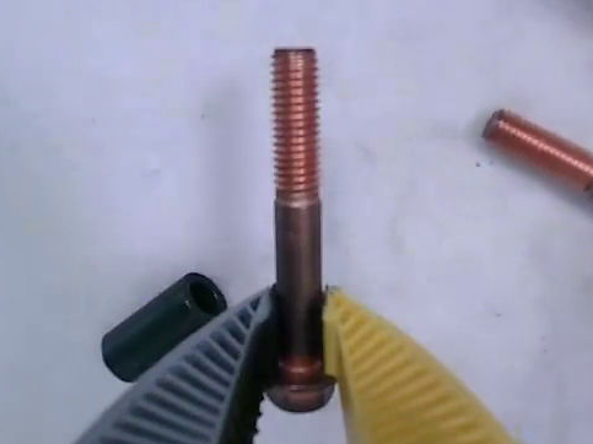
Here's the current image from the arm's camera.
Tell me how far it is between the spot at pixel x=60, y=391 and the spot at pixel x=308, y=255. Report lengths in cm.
10.3 cm

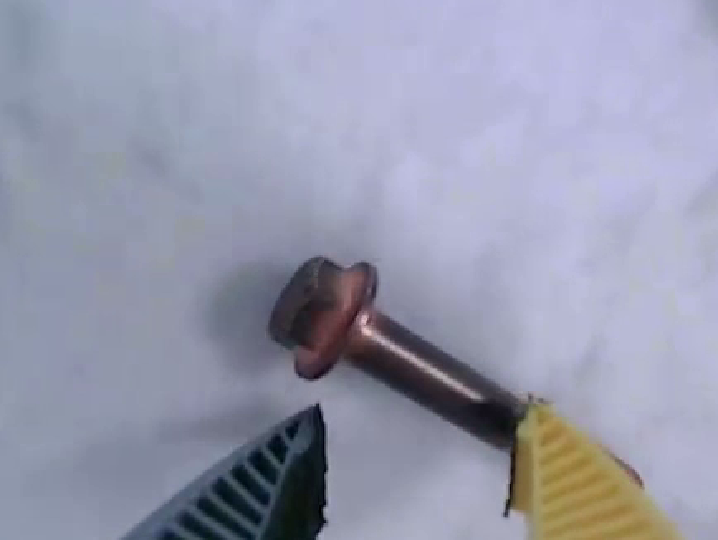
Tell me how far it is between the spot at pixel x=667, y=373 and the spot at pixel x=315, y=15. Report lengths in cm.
8.5 cm

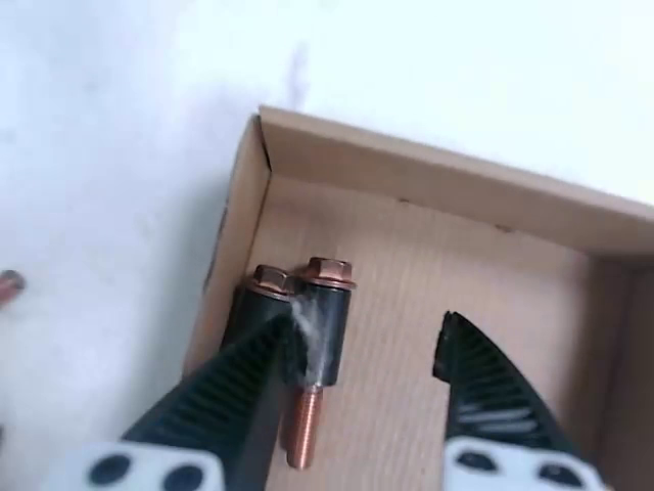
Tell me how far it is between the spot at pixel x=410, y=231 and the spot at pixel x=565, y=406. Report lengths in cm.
8.9 cm

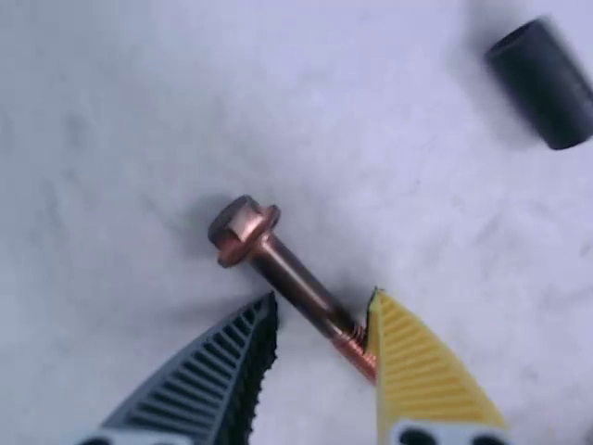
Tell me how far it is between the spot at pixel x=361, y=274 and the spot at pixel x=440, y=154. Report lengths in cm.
4.1 cm

